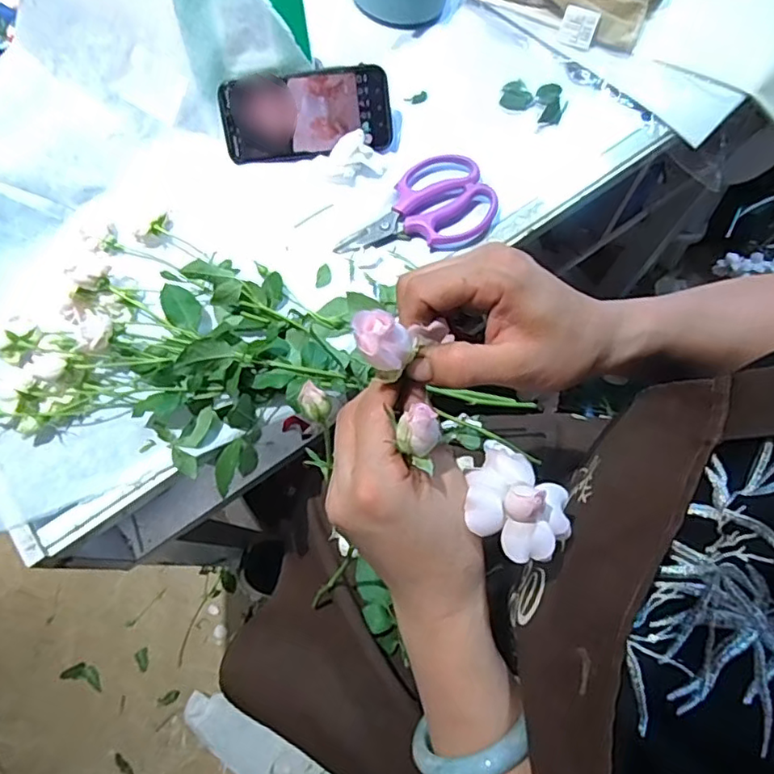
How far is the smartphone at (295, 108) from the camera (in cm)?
56.2
